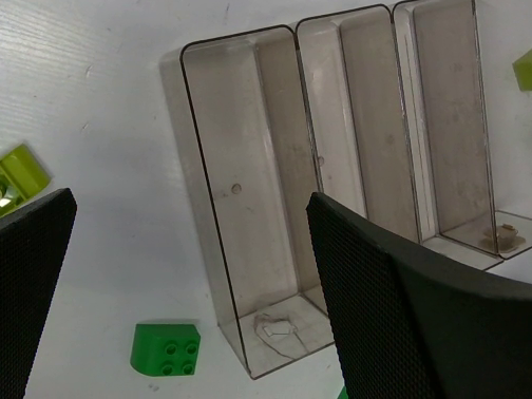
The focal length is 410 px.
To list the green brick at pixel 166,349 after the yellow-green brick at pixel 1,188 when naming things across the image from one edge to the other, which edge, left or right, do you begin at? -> left
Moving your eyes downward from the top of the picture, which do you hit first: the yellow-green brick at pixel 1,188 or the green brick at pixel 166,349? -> the yellow-green brick
